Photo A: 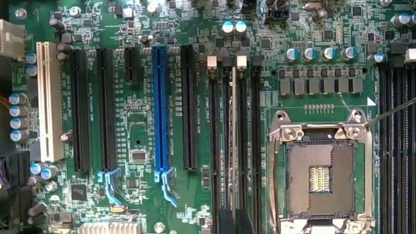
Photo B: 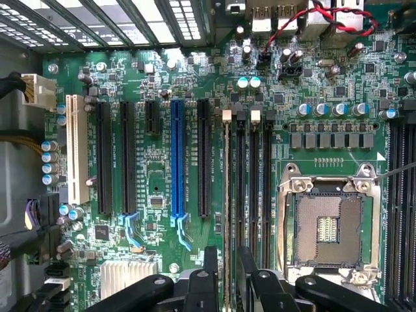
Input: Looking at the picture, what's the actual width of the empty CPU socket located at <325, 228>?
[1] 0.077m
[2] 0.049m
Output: [2]
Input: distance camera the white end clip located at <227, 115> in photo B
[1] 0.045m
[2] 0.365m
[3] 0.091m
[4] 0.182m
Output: [4]
